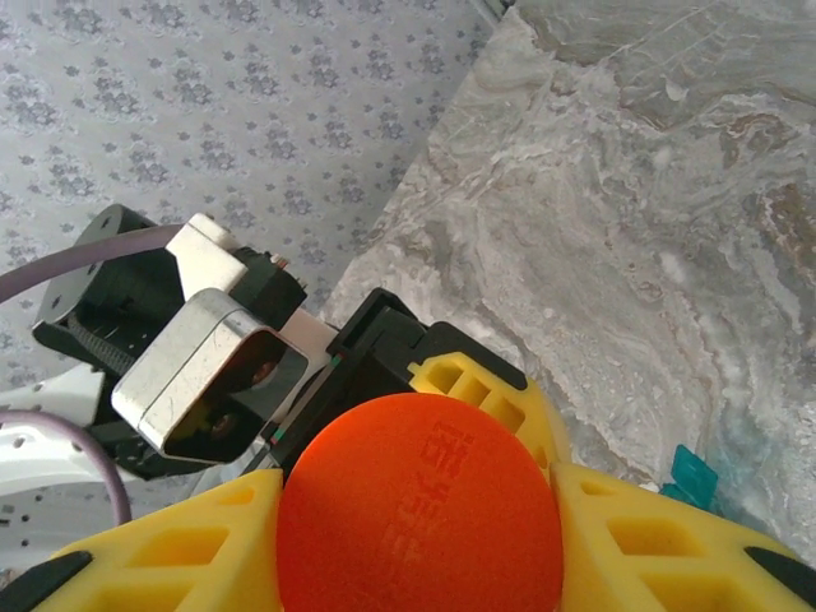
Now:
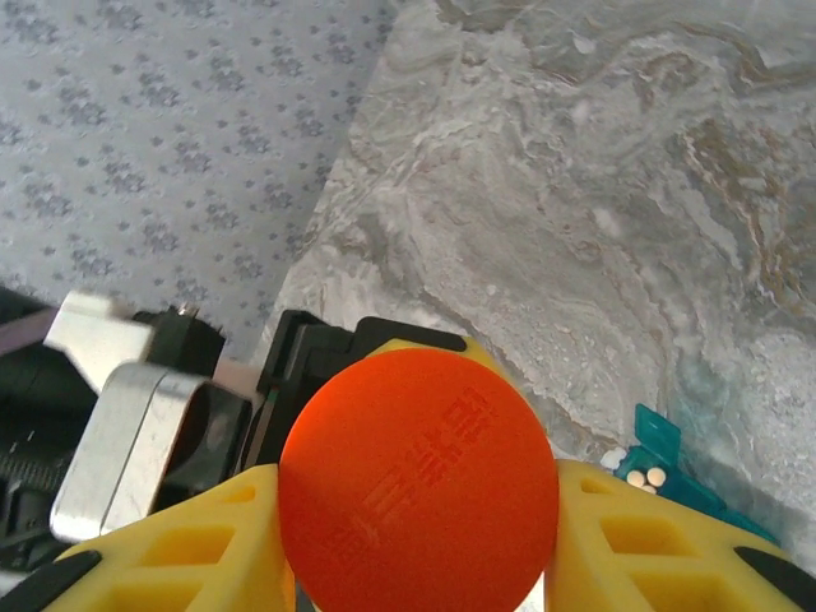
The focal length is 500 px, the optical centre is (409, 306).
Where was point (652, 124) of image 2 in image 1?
[732, 180]
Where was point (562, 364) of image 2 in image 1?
[608, 394]
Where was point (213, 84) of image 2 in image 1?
[310, 79]
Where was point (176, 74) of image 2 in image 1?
[279, 66]
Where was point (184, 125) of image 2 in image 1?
[277, 114]
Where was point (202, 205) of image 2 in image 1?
[281, 190]
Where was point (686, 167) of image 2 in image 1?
[760, 227]
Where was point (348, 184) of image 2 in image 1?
[421, 189]
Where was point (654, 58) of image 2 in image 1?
[745, 115]
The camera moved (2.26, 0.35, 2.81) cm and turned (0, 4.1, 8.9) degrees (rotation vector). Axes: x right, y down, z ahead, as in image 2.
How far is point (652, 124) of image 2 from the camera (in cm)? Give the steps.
Match in image 1: (732, 180)
Lens distortion: small
Corrected for the turn = (732, 180) rotated by (0, -4.1, -8.9) degrees = (662, 141)
Parallax in y = 141 - 124 = 17 px
Pixels from centre = 141 - 306 = -165 px
Depth = (focal length * move down - pixels from centre * move ahead) / parallax = (500 * 0.35 - (-165) * 2.81) / 17 = (175 - (-463.65)) / 17 = 638.65 / 17 = 37.6 cm
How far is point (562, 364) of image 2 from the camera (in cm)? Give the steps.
Match in image 1: (608, 394)
Lens distortion: small
Corrected for the turn = (608, 394) rotated by (0, -4.1, -8.9) degrees = (579, 363)
Parallax in x = 579 - 562 = 17 px
Pixels from centre = 579 - 409 = 170 px
Depth = (focal length * move right - pixels from centre * move ahead) / parallax = (500 * 2.26 - 170 * 2.81) / 17 = (1130 - 477.7) / 17 = 652.3 / 17 = 38.4 cm
